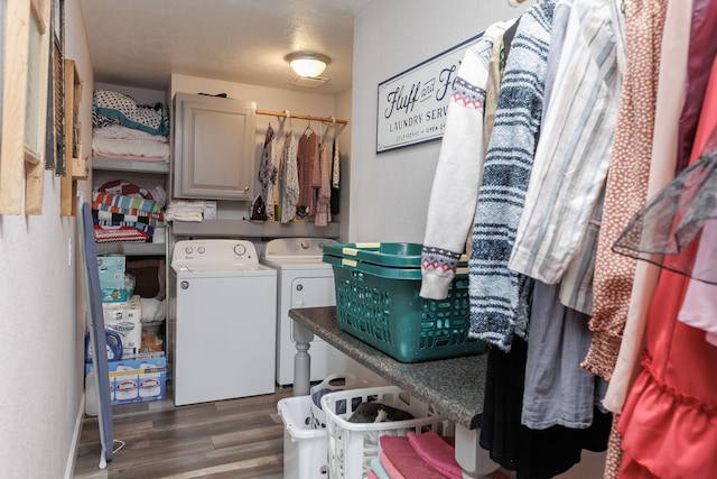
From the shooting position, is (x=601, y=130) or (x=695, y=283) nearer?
(x=695, y=283)

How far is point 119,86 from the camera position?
427 cm

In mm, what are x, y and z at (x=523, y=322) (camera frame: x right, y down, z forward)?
(308, 155, 898)

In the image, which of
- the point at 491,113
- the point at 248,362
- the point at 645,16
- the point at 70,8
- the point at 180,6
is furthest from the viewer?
the point at 248,362

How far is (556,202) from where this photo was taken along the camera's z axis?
0.78 m

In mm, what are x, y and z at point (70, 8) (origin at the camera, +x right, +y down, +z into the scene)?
(-1316, -1053, 2197)

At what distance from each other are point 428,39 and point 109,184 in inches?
125

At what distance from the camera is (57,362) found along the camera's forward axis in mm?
1866

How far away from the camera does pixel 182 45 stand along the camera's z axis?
3.26m

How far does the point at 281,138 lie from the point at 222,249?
1156 millimetres

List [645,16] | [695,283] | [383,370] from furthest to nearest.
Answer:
[383,370]
[645,16]
[695,283]

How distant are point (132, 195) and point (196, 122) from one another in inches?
34.7

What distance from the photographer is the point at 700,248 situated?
0.49 meters

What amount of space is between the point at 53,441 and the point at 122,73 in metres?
3.15

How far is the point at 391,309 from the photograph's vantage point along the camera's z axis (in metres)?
1.39

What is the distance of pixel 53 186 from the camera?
1801 millimetres

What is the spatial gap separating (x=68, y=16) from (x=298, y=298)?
214 centimetres

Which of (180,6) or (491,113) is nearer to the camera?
(491,113)

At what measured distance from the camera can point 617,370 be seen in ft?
2.10

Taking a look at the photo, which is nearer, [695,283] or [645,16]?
[695,283]

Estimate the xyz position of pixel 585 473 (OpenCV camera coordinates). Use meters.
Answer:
(0.63, 0.65, 1.33)

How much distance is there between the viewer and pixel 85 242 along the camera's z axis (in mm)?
2453

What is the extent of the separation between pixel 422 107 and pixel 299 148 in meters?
2.14
